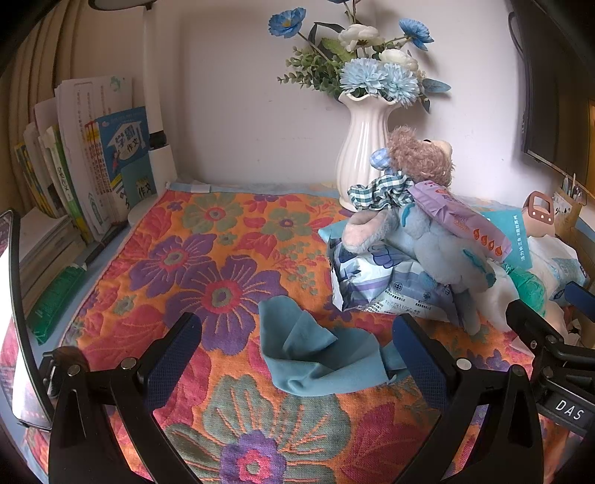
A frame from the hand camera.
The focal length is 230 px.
Input: camera to pixel (x=346, y=277) distance pls
Output: Depth: 158 mm.
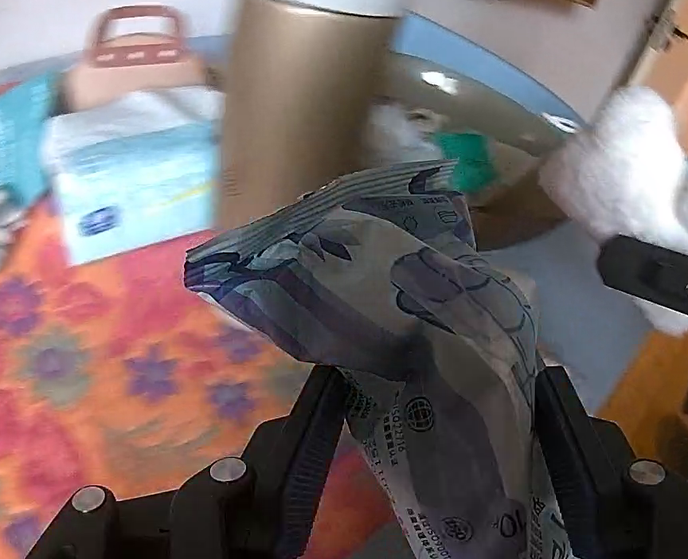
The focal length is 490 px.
Input: camera to pixel (x=365, y=281) distance pls
Output: Depth: 103 mm.
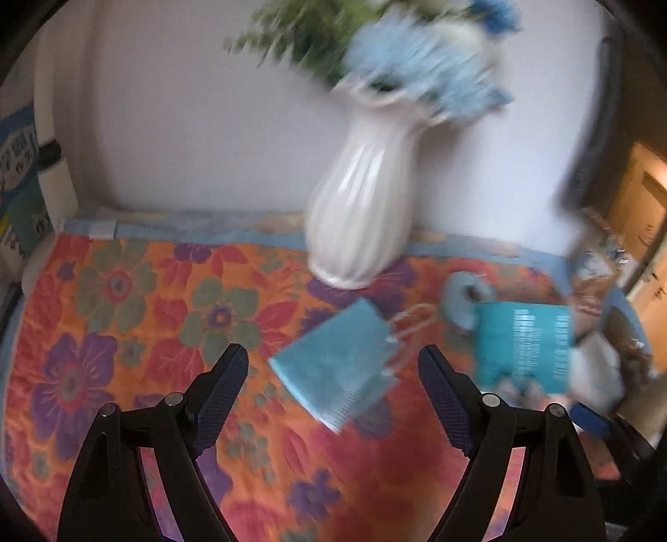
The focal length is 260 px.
Input: camera to pixel (x=135, y=183) distance pls
Output: Depth: 243 mm.
